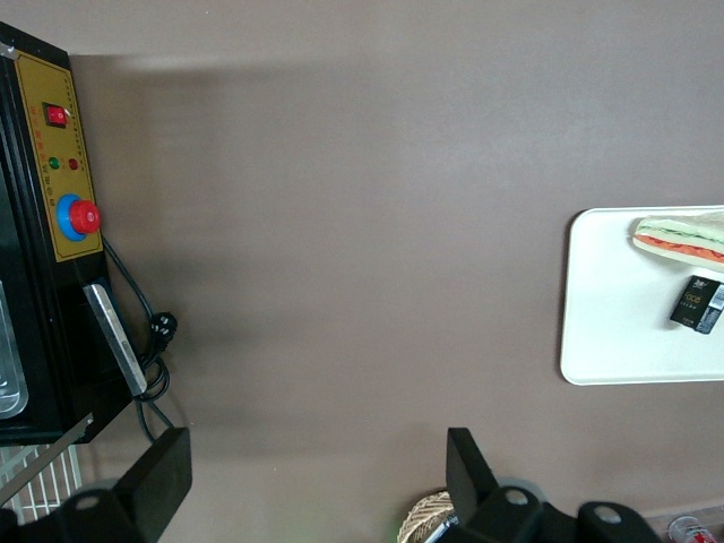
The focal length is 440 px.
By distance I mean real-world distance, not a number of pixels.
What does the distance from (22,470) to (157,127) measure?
40.3cm

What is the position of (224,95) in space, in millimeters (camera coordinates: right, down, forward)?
(-176, -227, 546)

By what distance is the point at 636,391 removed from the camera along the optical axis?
0.637m

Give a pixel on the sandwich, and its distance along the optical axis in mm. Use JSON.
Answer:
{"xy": [679, 235], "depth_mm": 528}

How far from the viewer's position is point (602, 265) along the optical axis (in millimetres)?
591

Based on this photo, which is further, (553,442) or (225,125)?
(553,442)

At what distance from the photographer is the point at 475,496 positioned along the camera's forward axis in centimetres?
10.4

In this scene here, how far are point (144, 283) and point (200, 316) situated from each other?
0.087 m

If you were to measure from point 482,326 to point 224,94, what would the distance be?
45.6cm

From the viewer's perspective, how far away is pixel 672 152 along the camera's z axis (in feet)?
1.842

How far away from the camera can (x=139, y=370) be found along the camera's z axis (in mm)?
553

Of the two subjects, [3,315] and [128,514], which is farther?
[3,315]

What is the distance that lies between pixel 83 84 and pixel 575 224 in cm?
64.9

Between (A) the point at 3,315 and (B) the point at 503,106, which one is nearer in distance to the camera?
(A) the point at 3,315

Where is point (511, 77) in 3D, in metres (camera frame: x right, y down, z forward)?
(0.182, -0.249, 0.543)

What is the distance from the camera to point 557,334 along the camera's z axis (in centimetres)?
61.6

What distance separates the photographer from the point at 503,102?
549mm

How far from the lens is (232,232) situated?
1.905 feet
